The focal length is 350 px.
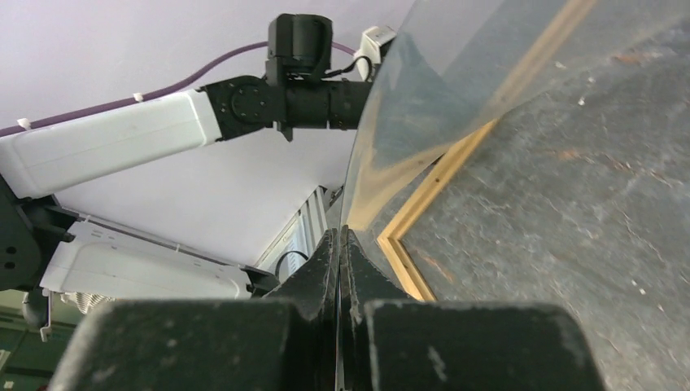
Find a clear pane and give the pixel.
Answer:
(431, 106)

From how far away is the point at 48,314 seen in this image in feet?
1.945

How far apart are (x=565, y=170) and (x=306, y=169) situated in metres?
0.469

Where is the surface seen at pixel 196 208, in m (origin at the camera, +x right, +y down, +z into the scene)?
(-0.298, 0.025, 0.713)

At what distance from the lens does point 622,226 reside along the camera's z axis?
0.883 ft

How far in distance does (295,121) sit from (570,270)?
0.300 m

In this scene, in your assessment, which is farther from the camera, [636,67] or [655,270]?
[636,67]

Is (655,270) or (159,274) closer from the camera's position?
(655,270)

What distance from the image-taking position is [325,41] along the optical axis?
374 millimetres

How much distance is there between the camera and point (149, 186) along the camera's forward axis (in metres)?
0.664

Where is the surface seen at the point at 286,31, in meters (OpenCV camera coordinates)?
(-0.060, -0.173, 0.366)

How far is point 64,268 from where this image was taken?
0.322 m

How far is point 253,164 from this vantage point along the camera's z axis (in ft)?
2.212

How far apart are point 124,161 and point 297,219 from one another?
1.449ft

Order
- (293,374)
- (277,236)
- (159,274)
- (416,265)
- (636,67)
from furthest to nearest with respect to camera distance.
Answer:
(277,236), (416,265), (159,274), (636,67), (293,374)

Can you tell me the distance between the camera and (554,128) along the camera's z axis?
35.0 cm

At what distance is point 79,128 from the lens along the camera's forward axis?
0.308 meters

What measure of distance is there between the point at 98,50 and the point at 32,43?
0.267ft
